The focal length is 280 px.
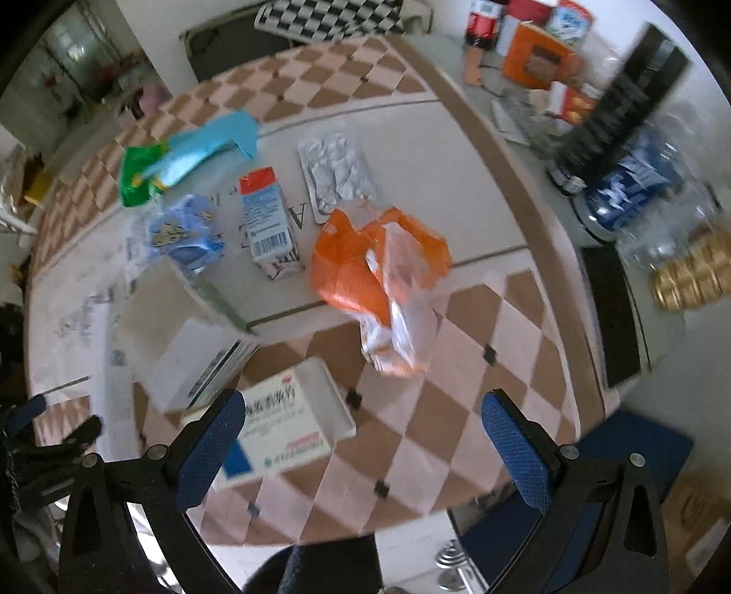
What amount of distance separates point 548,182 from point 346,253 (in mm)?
254

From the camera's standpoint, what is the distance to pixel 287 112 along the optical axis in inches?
11.06

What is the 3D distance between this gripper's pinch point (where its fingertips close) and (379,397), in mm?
94

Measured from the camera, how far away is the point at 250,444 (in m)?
0.203

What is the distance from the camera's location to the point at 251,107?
0.288 m

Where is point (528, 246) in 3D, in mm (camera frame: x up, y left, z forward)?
(64, -162, 238)

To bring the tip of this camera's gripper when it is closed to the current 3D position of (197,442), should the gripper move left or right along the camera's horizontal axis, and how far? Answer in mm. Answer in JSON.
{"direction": "left", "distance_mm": 54}

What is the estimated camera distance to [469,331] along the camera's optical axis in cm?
22.5

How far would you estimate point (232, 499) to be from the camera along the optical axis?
19.9cm

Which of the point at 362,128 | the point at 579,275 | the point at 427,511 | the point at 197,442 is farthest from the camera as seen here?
the point at 362,128

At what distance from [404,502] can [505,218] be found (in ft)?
0.923

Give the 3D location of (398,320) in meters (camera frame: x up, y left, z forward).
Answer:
(-0.007, -0.022, 0.177)

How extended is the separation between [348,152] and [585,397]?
1.159ft

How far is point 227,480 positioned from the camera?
194 mm

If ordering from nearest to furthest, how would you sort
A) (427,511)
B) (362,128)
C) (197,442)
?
(197,442)
(427,511)
(362,128)

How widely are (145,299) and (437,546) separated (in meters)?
1.227

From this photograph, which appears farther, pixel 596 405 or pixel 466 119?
pixel 466 119

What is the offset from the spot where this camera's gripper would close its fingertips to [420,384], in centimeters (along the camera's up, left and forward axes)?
(-2.3, -4.4, 8.9)

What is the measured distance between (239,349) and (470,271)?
20.3 cm

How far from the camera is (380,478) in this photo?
0.203m

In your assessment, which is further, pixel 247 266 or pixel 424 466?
pixel 247 266

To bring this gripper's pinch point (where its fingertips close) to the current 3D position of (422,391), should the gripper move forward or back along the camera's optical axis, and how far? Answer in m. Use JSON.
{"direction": "forward", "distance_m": 0.088}

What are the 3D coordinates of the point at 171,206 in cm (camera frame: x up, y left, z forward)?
(12.4, 22.9, 25.9)

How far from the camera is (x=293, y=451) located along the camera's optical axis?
0.203 metres

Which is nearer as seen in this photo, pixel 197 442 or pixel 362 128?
pixel 197 442

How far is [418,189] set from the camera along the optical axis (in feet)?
0.826

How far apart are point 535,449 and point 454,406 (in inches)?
5.93
